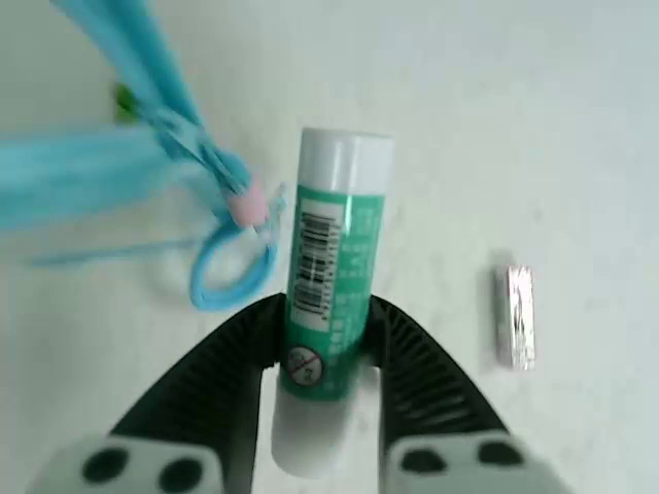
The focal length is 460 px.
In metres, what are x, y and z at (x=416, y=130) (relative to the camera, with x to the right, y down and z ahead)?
(0.049, -0.075, 0.297)

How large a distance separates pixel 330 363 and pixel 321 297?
0.019 metres

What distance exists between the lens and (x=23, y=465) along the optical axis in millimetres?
247

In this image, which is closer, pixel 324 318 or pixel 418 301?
pixel 324 318

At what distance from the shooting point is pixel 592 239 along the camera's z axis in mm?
311

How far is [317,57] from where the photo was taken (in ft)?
0.949

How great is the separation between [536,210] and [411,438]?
0.845 feet

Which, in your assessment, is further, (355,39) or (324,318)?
(355,39)

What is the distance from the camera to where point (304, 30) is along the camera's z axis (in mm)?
288

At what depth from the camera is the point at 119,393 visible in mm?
259

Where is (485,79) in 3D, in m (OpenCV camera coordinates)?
(0.095, -0.110, 0.305)

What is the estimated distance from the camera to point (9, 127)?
10.20 inches

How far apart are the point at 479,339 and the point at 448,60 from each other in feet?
0.590

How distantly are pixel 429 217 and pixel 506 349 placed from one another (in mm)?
95

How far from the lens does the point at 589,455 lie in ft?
0.970

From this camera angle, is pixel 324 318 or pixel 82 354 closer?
pixel 324 318

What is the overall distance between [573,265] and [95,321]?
0.970 feet

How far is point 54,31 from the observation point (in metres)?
0.265

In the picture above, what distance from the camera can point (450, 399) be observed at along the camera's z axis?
0.094m

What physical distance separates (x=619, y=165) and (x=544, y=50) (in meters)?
0.093

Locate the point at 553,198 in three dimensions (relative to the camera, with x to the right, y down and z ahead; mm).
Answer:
(141, -33, 308)
